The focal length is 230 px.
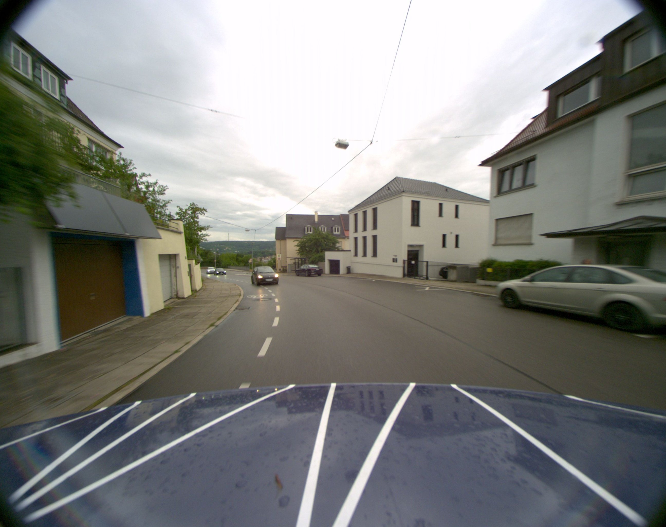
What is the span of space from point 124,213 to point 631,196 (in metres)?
16.7

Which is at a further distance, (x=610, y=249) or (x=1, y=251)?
(x=610, y=249)

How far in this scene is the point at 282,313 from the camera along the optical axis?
8174 mm

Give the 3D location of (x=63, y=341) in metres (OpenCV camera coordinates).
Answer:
(-5.78, 1.60, 4.99)

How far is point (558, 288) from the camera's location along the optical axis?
6285 mm

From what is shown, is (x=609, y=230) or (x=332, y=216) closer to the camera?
(x=609, y=230)

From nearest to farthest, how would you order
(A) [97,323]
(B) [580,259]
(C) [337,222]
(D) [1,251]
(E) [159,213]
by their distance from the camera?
1. (D) [1,251]
2. (A) [97,323]
3. (B) [580,259]
4. (E) [159,213]
5. (C) [337,222]

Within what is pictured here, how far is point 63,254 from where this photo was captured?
16.5 feet

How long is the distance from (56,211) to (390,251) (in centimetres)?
2128

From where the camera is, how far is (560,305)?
246 inches

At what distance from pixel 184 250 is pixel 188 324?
6.08 metres

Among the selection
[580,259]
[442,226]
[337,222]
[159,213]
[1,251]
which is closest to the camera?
[1,251]

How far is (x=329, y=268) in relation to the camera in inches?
1295

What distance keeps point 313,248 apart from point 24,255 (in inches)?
1415

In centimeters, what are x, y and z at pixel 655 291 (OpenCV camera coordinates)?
(651, 52, 474)

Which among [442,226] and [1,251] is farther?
[442,226]

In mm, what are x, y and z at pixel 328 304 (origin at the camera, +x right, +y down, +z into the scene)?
(-226, 1535, 9366)

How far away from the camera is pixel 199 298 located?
38.1ft

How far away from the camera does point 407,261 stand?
2106 cm

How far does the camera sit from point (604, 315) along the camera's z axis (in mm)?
5440

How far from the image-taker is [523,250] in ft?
42.0

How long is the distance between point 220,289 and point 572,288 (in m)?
16.7

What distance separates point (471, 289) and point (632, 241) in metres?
5.98
